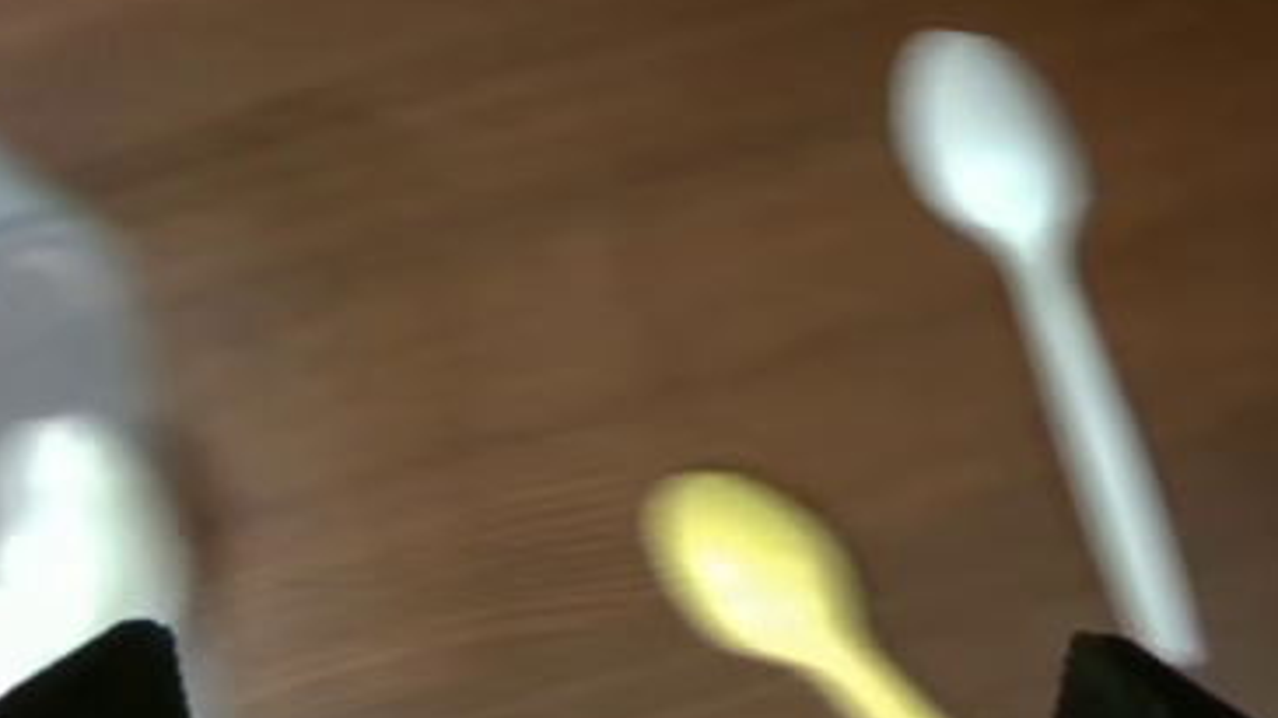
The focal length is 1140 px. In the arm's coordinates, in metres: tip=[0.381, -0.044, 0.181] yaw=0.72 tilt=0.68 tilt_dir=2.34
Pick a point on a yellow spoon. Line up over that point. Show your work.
Yellow spoon: pixel (754, 569)
Where the gripper would land: (653, 601)
Gap right in the picture ≈ 0.026 m
Gap up in the picture ≈ 0.008 m
Picture right, in the arm's axes = (cos(yaw), sin(yaw)) = (cos(0.72), sin(0.72)) = (0.752, 0.659)
Picture up, in the arm's axes = (-sin(yaw), cos(yaw)) = (-0.659, 0.752)
Move = gap right * picture right + gap up * picture up = 0.026 * (0.752, 0.659) + 0.008 * (-0.659, 0.752) = (0.014, 0.023) m
Goal = tip + move = (0.381, -0.044) + (0.014, 0.023) = (0.395, -0.021) m
Length of the move = sqrt(0.014^2 + 0.023^2) = 0.027 m
Lined up to begin with (within 0.02 m)? 0.027 >= 0.02, so no
